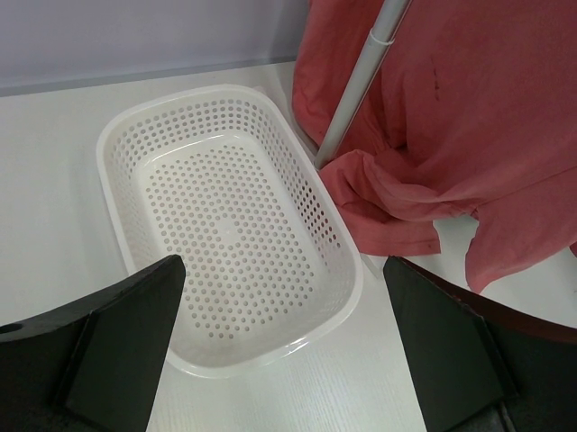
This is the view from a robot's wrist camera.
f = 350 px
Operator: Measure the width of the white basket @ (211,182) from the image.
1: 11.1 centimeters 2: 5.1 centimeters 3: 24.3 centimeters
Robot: 3: 24.3 centimeters
